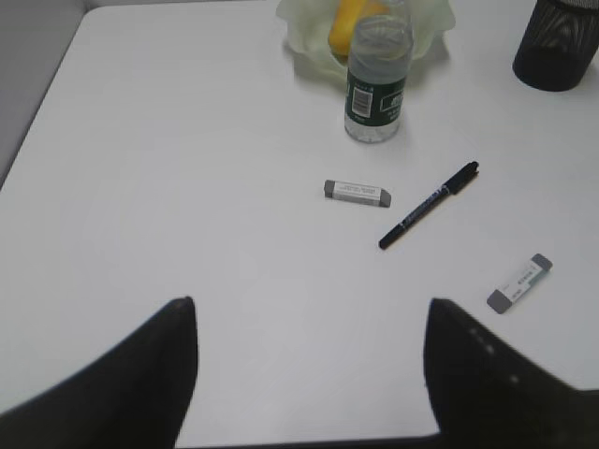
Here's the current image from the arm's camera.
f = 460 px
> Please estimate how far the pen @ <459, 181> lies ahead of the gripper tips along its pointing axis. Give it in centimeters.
roughly 32.9 cm
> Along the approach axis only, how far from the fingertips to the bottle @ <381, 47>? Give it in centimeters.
roughly 33.4 cm
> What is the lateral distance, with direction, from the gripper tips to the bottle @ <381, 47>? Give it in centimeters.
6.7 cm right
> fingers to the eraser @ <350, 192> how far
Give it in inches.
roughly 13.0 in
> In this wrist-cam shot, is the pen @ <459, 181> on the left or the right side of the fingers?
right
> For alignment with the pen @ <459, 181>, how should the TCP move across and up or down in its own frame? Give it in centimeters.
14.9 cm right, then 6.1 cm down
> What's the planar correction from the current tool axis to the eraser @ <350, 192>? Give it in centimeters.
4.4 cm right, then 6.9 cm down
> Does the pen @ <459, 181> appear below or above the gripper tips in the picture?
above
